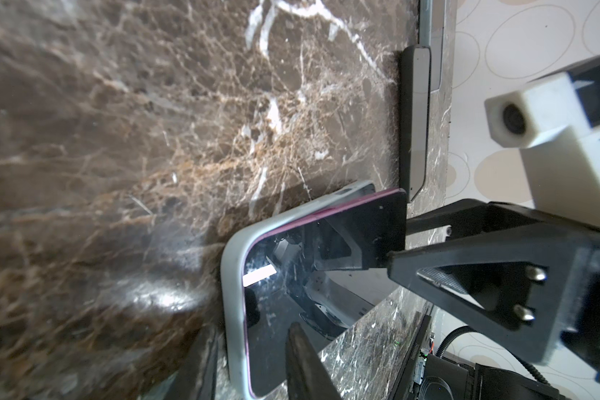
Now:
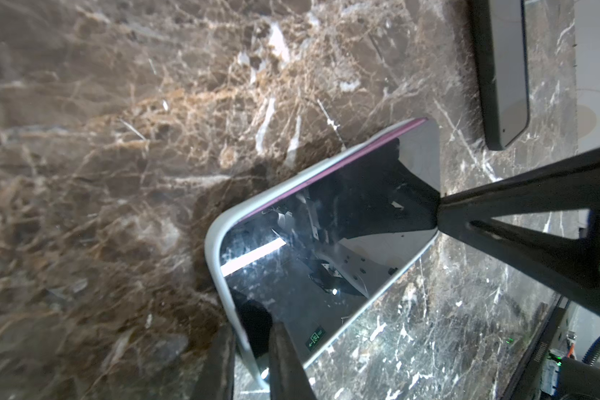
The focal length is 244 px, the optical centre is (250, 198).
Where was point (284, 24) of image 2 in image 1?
[280, 100]
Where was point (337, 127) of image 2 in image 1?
[309, 191]
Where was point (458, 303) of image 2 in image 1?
[373, 325]
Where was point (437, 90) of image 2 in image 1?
[375, 156]
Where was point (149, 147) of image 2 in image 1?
[154, 222]
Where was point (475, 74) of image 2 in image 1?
[398, 142]
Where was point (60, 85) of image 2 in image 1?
[67, 160]
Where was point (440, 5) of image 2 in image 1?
[382, 89]
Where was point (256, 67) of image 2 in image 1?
[256, 139]
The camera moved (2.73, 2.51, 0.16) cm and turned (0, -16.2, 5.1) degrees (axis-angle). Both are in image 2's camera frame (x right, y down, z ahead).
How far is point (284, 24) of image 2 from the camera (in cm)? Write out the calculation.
Same point in image 1: (280, 100)
Lens distortion: small, but non-square pixels can throw off triangulation
Depth ≈ 10.7 cm
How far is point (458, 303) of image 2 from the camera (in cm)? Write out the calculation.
Same point in image 1: (373, 325)
Lens distortion: small, but non-square pixels can throw off triangulation
Depth ≈ 19.7 cm
